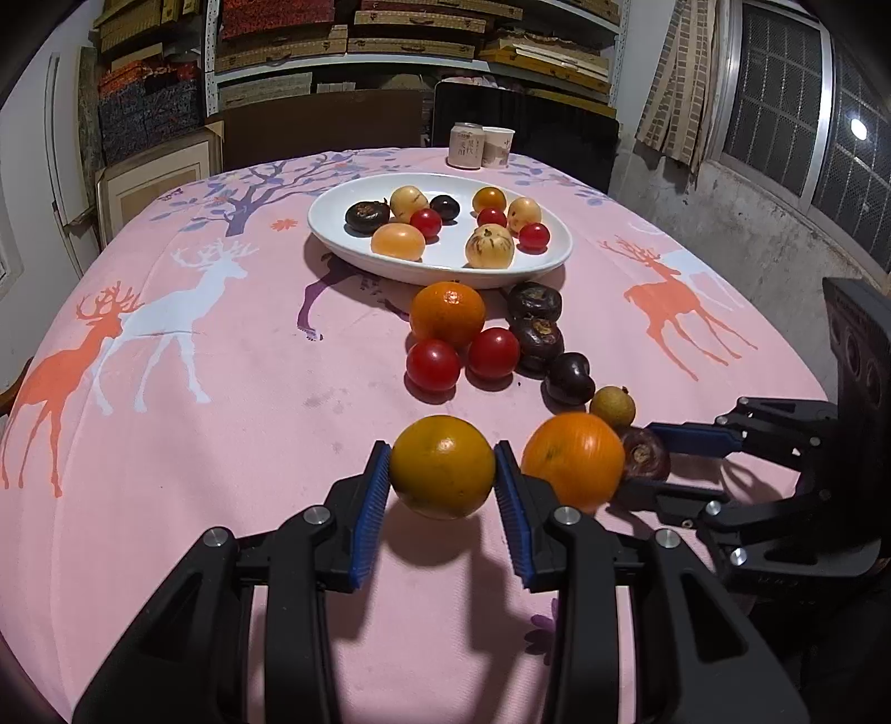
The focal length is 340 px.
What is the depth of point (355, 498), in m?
0.087
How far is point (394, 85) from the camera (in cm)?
109.5
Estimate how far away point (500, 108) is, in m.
1.133
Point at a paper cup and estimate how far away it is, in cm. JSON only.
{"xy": [499, 139], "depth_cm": 55.1}
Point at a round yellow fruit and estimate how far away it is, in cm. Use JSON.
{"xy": [440, 458], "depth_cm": 10.4}
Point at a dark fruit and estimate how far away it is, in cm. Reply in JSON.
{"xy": [567, 383], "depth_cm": 18.3}
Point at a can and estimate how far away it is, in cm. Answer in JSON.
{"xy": [468, 137], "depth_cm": 52.5}
